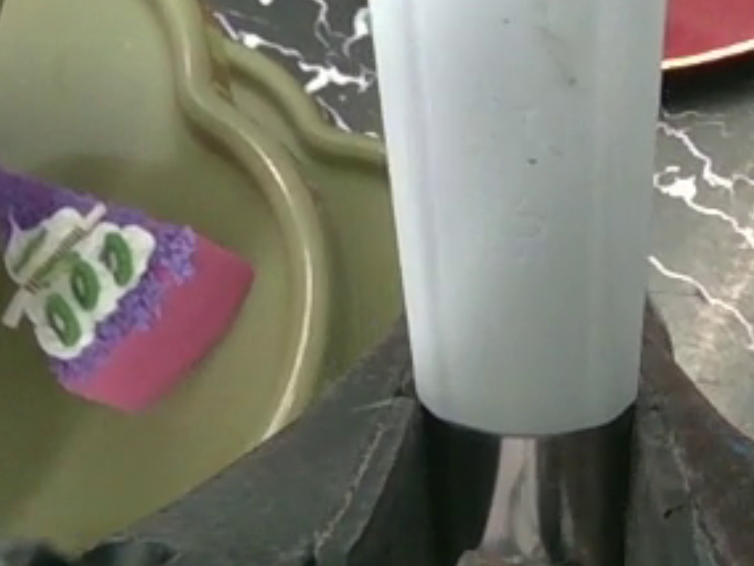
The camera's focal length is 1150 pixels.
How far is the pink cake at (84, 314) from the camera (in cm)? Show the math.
Real size ~ 4.5 cm
Edge pixels: (62, 382), (121, 207)
Size in pixels = sqrt((121 - 62)**2 + (382 - 207)**2) = 185 px
Distance from the camera = focal length * real size / size in pixels = 1150 * 4.5 / 185 = 28.0 cm
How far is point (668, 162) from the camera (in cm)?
43.2
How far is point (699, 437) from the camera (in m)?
0.102
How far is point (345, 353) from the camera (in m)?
0.298
